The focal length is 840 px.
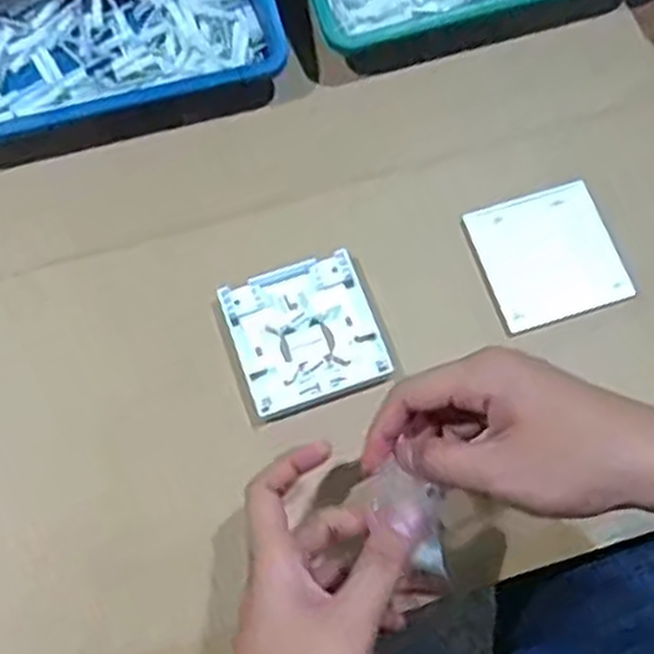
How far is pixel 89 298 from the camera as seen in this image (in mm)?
550

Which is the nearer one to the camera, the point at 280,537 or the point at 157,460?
the point at 280,537

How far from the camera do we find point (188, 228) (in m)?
0.58

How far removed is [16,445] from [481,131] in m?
0.36

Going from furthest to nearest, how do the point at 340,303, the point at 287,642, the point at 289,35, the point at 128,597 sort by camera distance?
1. the point at 289,35
2. the point at 340,303
3. the point at 128,597
4. the point at 287,642

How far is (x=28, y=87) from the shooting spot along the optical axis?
573 mm

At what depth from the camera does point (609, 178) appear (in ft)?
1.84

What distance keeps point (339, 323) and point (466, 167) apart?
0.15 metres

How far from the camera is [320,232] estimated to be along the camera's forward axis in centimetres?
59.2

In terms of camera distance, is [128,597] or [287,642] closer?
[287,642]

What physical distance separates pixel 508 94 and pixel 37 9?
32.5 cm

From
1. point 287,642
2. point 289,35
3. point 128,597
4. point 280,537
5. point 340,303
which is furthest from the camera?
point 289,35

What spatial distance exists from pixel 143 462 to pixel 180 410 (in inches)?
1.63

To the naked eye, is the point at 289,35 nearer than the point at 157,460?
No

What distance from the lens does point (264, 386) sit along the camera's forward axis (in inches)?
20.12

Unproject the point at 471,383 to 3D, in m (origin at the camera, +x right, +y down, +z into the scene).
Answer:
(0.067, 0.026, 0.394)

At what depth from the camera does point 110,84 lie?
1.868ft

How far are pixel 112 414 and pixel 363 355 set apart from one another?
163 millimetres

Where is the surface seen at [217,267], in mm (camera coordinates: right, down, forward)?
(-75, -41, 580)

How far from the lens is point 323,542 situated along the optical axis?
449 millimetres

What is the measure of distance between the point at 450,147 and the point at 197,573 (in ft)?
1.06

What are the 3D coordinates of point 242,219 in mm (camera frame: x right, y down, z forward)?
(-59, -74, 586)

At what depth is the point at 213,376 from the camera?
55.2 centimetres
